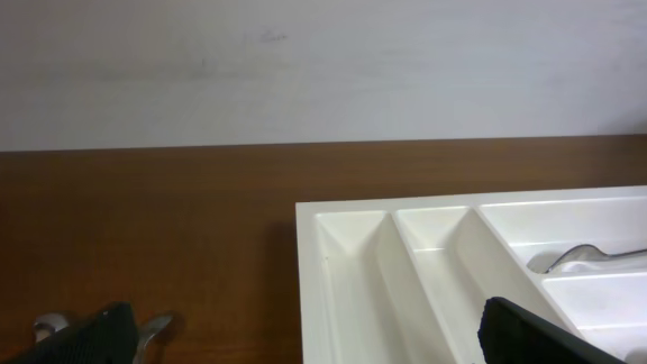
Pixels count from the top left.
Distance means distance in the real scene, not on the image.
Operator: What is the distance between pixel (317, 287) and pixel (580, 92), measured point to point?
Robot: Approx. 582 mm
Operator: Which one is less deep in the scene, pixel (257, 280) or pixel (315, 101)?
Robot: Pixel (257, 280)
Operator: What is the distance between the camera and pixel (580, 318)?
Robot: Approx. 293 mm
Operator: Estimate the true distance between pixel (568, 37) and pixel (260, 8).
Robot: Approx. 462 mm
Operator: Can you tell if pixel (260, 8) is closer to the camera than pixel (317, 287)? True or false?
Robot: False
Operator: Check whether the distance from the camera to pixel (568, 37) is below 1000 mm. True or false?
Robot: True
